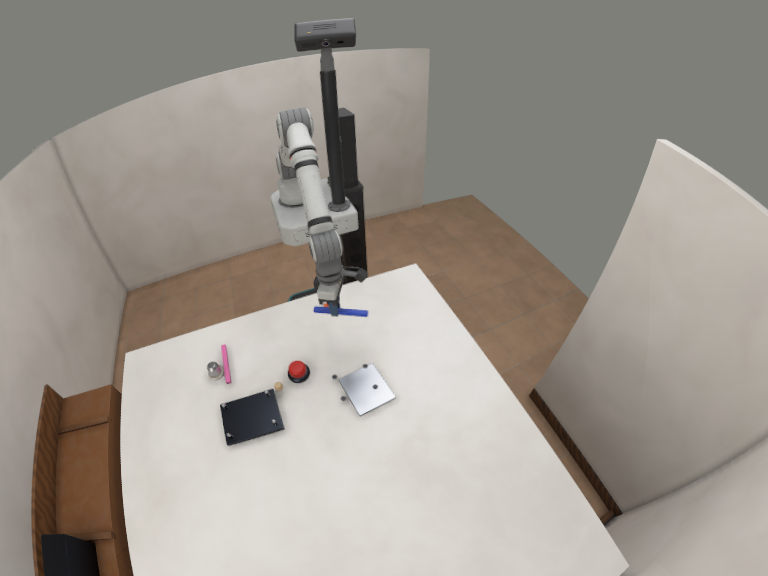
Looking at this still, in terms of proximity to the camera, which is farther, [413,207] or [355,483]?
[413,207]

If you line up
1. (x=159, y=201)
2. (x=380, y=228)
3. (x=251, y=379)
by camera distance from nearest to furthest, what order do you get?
(x=251, y=379) < (x=159, y=201) < (x=380, y=228)

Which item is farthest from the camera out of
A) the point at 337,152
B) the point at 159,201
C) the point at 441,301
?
the point at 159,201

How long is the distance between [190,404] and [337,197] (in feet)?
2.93

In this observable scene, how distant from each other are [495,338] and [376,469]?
1412 mm

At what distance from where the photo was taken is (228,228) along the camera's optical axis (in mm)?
2441

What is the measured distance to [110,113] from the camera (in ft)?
4.83

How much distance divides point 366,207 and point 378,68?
118.5 cm

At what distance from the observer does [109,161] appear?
1662 mm

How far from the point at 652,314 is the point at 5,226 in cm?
281.2

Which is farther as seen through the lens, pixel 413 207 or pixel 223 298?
pixel 413 207

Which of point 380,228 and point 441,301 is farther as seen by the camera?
point 380,228

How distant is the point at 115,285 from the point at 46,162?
1160mm

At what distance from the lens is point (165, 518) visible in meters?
0.64

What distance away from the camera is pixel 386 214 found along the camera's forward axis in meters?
3.00

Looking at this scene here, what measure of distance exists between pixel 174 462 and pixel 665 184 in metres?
1.66

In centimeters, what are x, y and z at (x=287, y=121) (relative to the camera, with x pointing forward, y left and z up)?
(79.9, 25.6, 44.1)

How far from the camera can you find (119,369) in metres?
1.79

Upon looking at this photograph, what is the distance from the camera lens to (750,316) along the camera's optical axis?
0.54 m

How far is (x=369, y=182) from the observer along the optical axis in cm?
271.1

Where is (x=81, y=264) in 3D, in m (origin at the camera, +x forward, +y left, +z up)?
(1.660, 2.066, 0.160)

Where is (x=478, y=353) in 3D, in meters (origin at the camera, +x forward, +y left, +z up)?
(1.056, -0.306, -0.212)

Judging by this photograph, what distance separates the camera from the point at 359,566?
60.9 centimetres
